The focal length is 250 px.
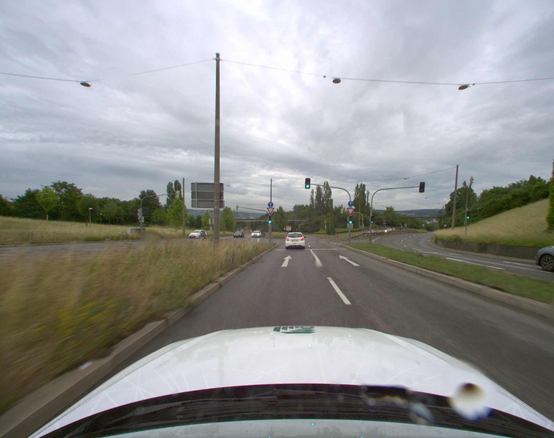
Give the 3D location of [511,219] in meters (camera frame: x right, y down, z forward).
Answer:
(24.23, 0.04, 24.70)

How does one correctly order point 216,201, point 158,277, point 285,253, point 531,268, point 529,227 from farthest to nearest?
1. point 529,227
2. point 285,253
3. point 216,201
4. point 531,268
5. point 158,277

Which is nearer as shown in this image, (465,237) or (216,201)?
(216,201)

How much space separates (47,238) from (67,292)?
2511 centimetres

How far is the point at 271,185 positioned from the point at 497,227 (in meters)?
38.7

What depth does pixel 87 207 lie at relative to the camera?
5182 cm

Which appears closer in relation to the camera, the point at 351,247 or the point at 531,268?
the point at 531,268

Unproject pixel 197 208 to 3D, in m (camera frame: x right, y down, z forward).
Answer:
(-4.90, -0.65, 16.06)

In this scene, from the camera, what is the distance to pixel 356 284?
6.96m

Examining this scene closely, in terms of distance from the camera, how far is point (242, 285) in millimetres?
7263

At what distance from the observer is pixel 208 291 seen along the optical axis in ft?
20.4

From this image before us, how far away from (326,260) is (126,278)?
9700 mm

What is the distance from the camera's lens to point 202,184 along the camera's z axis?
16.1 metres

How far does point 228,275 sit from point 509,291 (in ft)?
24.1

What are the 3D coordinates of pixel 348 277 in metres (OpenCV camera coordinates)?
(2.38, 1.90, 8.07)

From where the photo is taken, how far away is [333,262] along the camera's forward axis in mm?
12197

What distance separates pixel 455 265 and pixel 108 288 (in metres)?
10.2

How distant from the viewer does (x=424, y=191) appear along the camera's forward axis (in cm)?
2450

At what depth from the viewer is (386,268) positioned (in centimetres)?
996

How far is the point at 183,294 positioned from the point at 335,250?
15.2 m

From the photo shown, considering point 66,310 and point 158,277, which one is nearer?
point 66,310

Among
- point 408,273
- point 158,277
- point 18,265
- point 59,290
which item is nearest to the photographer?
point 59,290

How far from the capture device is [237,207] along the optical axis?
49.1 m
